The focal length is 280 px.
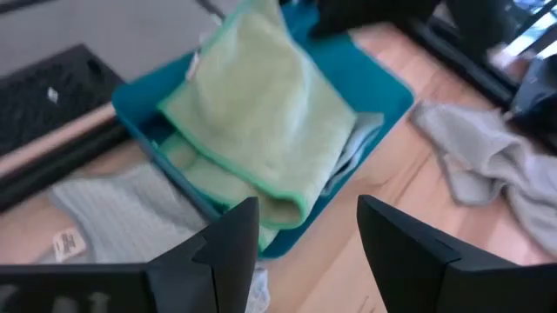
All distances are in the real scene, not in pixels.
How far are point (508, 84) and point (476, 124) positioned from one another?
0.179 m

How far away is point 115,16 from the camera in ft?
4.722

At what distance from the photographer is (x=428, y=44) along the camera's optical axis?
47.6 cm

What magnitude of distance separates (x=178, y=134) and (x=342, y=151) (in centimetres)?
16.2

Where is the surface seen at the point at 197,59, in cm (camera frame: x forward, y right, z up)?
(26.0, -7.7, 9.2)

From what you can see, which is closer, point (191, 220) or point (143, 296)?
point (143, 296)

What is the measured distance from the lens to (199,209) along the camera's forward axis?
0.793ft

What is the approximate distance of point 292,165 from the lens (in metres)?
0.219

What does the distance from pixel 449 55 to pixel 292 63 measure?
344 mm

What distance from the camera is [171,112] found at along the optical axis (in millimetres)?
270

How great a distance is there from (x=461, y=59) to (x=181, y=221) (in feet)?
1.663

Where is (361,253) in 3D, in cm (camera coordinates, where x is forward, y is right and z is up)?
(28.3, 8.1, -9.5)

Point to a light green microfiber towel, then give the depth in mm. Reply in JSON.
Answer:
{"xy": [253, 123], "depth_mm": 248}

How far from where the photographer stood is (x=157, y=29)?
146.5cm

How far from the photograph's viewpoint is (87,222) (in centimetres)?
23.5

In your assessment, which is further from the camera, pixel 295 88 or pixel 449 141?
pixel 449 141

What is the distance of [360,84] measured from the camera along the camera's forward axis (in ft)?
1.137

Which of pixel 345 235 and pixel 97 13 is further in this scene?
pixel 97 13
